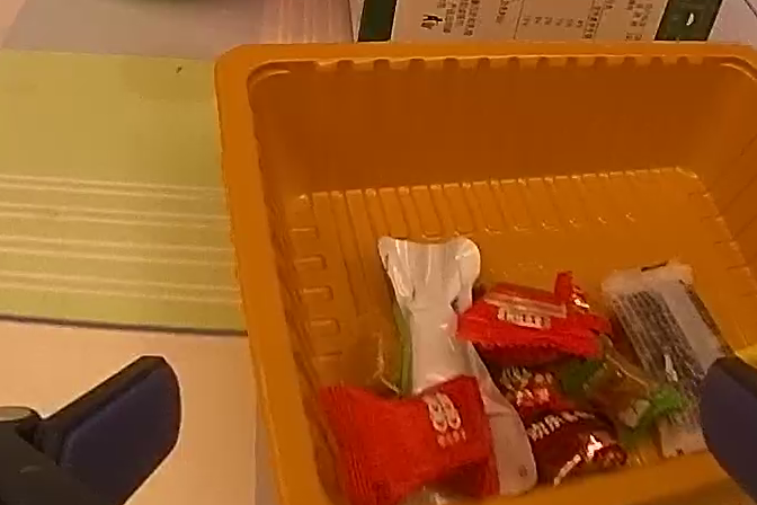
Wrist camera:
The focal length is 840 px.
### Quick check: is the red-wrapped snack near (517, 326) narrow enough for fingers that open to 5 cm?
yes

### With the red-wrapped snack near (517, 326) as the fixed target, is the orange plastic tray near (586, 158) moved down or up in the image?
down

